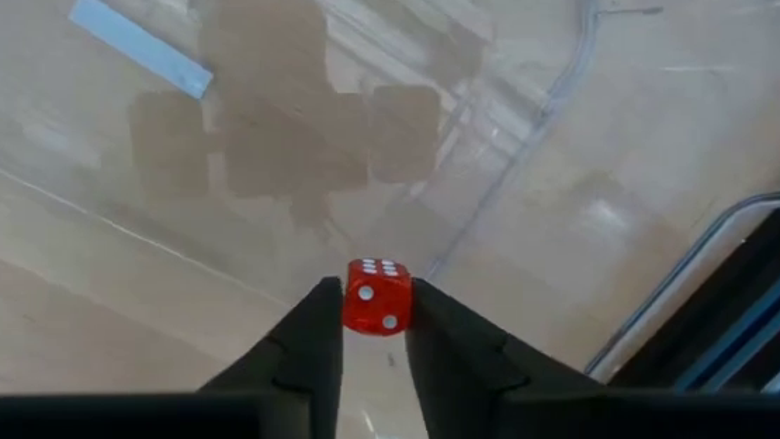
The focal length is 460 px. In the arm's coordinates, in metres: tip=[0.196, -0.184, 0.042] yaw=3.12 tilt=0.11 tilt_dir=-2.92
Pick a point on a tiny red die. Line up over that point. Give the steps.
Tiny red die: at (378, 296)
Where the gripper would land: (377, 300)
Gap right in the image ≈ -0.002 m
Gap up in the image ≈ 0.006 m
Image right, in the arm's axes = (cos(yaw), sin(yaw)) = (cos(3.12), sin(3.12)) = (-1.000, 0.022)
Image up, in the arm's axes = (-sin(yaw), cos(yaw)) = (-0.022, -1.000)
Move = gap right × image right + gap up × image up = -0.002 × (-1.000, 0.022) + 0.006 × (-0.022, -1.000) = (0.002, -0.006) m
Goal = tip + move = (0.196, -0.184) + (0.002, -0.006) = (0.198, -0.190) m
Length of the move = √(0.002² + (-0.006)²) = 0.006 m
Lined up before the move (within 0.02 m)? 0.006 < 0.02, so yes
